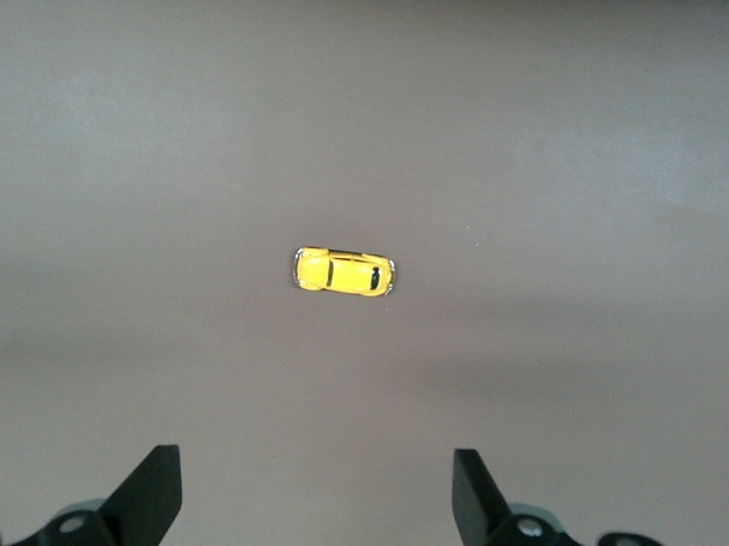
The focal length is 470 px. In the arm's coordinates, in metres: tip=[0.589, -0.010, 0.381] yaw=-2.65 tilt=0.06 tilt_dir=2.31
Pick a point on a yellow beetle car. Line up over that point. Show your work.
Yellow beetle car: pixel (322, 269)
Spot straight below the gripper: (333, 288)
Offset right in the picture ≈ -0.011 m
Offset up in the picture ≈ 0.021 m
Picture right, in the arm's axes = (cos(yaw), sin(yaw)) = (cos(-2.65), sin(-2.65)) = (-0.882, -0.472)
Picture up, in the arm's axes = (-sin(yaw), cos(yaw)) = (0.472, -0.882)
Move = offset right * picture right + offset up * picture up = -0.011 * (-0.882, -0.472) + 0.021 * (0.472, -0.882) = (0.020, -0.013) m
New position = tip + move = (0.589, -0.010) + (0.020, -0.013) = (0.609, -0.023) m
Distance to move = sqrt(0.020^2 + (-0.013)^2) = 0.024 m
Lined up before moving (within 0.02 m)? 0.024 >= 0.02, so no
